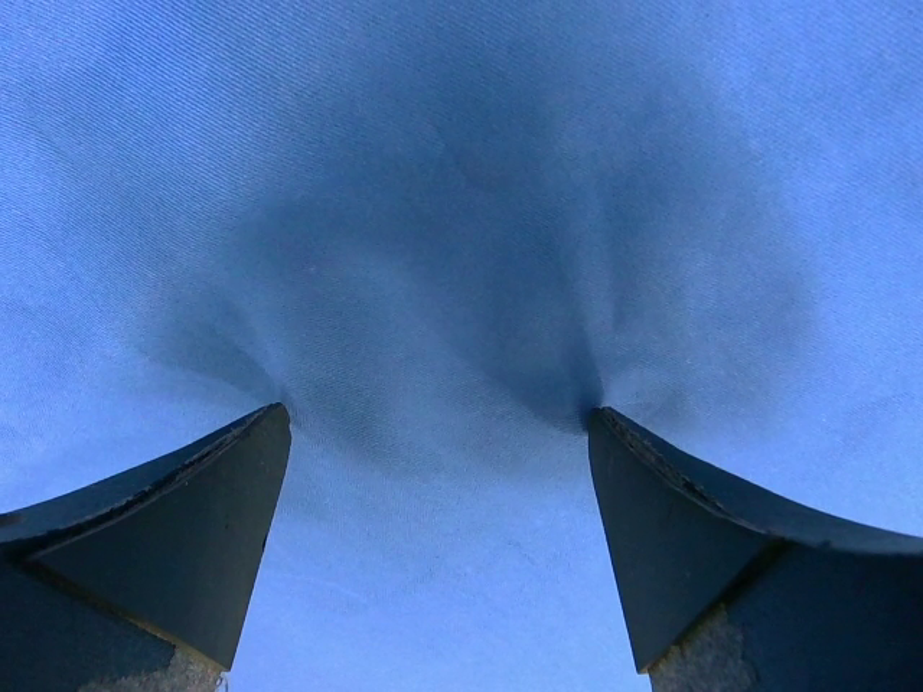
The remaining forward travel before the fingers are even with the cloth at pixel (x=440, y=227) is 0.8 in.
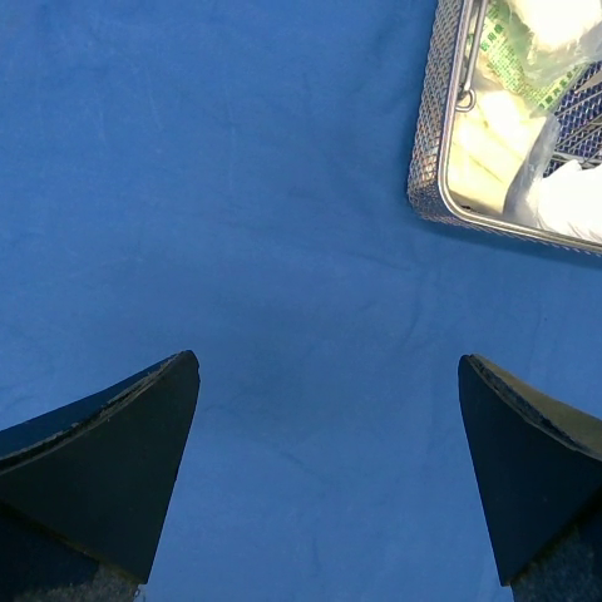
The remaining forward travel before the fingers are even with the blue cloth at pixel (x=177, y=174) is 7.4 in.
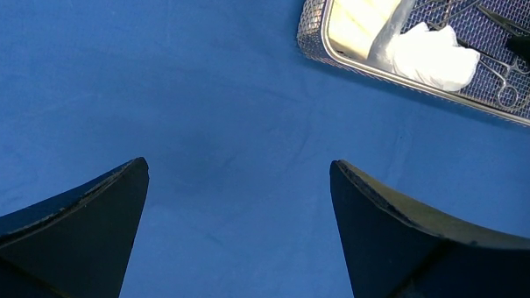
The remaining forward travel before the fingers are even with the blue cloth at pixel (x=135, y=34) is 6.5 in.
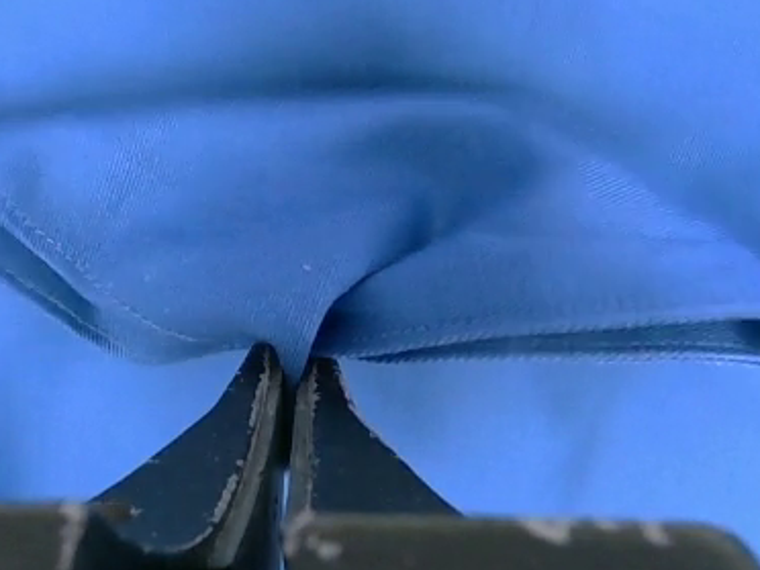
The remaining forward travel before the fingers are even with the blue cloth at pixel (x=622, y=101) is 2.1 in.
